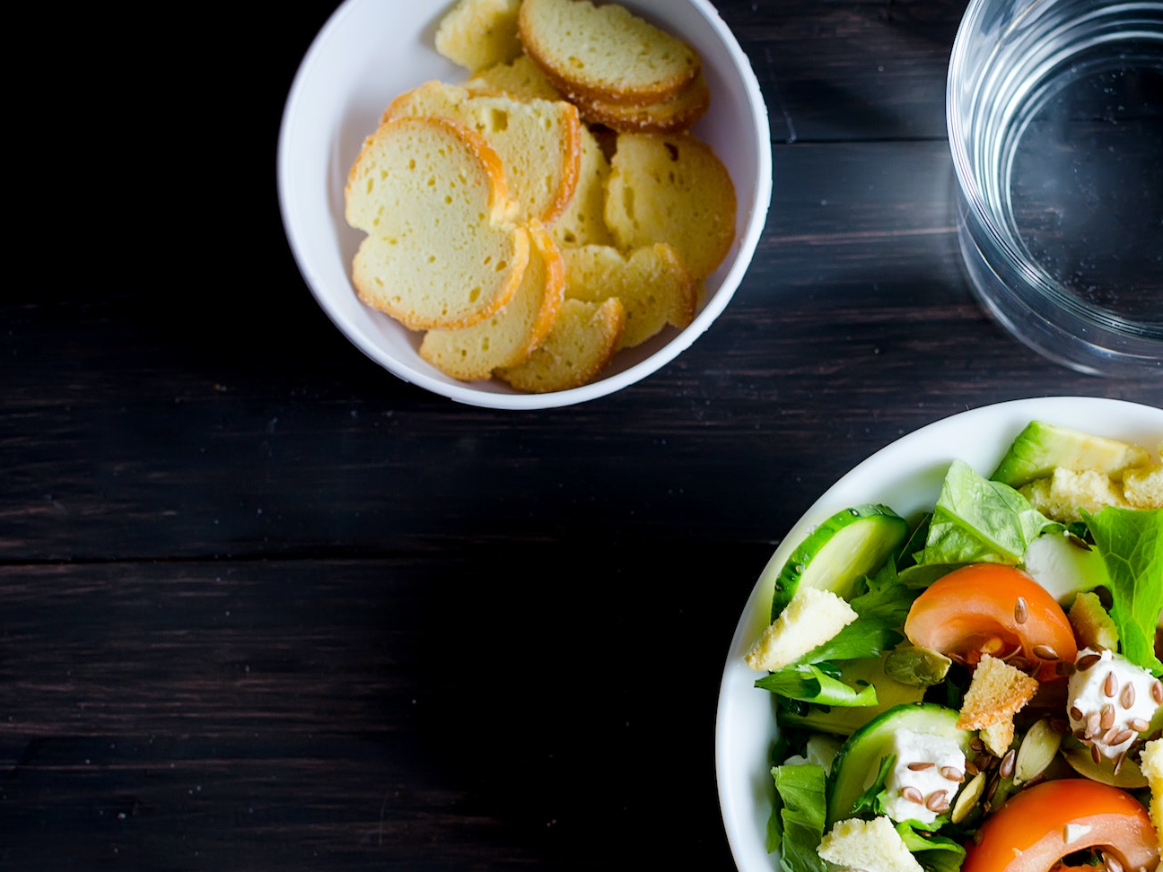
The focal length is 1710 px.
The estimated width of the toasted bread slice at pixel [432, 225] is 1.6 inches.
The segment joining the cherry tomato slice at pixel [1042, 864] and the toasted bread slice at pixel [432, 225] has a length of 8.6 inches.
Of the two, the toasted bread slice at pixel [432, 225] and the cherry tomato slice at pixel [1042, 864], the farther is the toasted bread slice.
